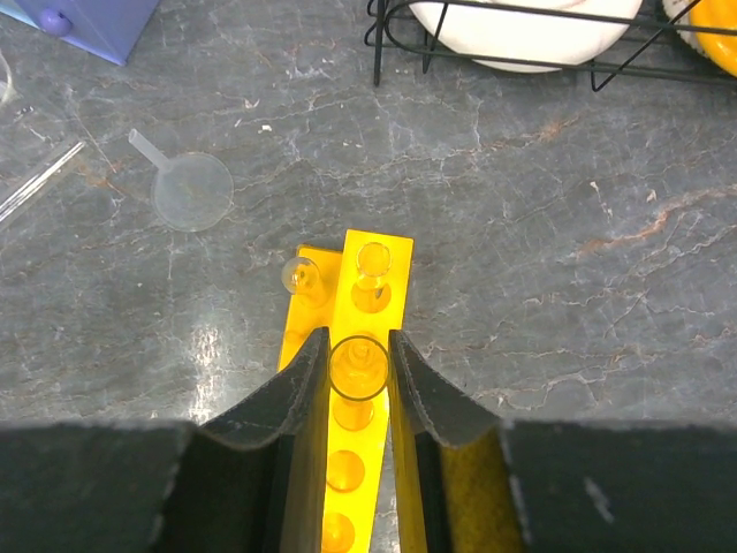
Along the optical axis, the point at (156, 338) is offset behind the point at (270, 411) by 248 millimeters.
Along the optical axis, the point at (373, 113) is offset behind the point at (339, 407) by 134 millimeters.
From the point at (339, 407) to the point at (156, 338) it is 176 millimeters.
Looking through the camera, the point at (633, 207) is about 359 millimeters away.
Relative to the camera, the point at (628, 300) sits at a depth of 347 millimeters.
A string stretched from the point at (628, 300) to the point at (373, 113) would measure 249 millimeters.
